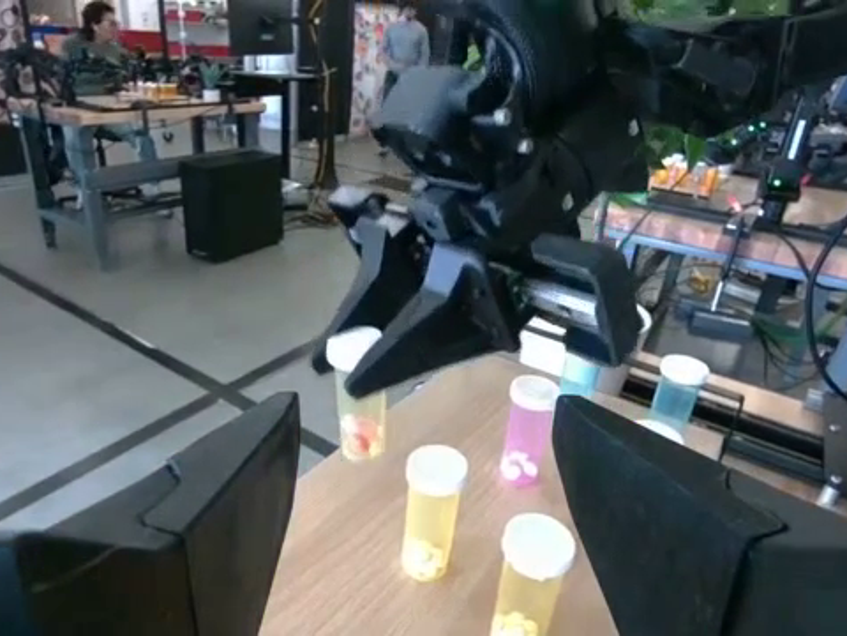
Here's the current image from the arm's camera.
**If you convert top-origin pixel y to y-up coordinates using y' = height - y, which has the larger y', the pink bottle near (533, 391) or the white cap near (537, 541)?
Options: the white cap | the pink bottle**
the pink bottle

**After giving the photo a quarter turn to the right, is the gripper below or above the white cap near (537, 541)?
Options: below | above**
above

